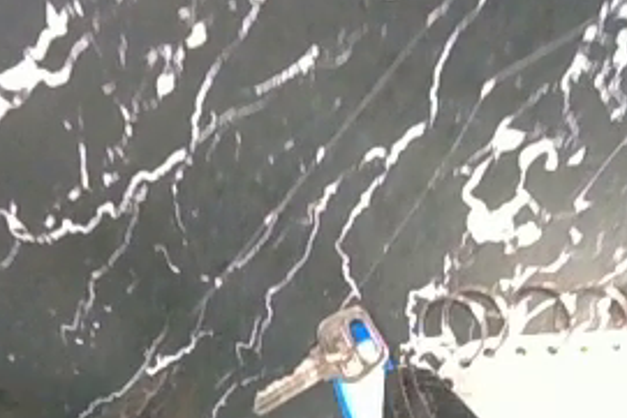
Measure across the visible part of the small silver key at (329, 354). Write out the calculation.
Physical size: about 4.3 cm
Edge pixels: (266, 386), (375, 332)
Apparent size = sqrt((375 - 266)^2 + (386 - 332)^2) = 122 px
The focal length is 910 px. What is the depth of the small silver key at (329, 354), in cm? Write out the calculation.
Distance from the camera = focal length * physical size / apparent size = 910 * 4.3 / 122 = 32.1 cm
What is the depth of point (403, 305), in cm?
31.4
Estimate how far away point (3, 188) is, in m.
0.360
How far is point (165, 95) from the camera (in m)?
0.347
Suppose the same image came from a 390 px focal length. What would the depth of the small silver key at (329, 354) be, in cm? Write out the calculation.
Distance from the camera = focal length * physical size / apparent size = 390 * 4.3 / 122 = 13.7 cm
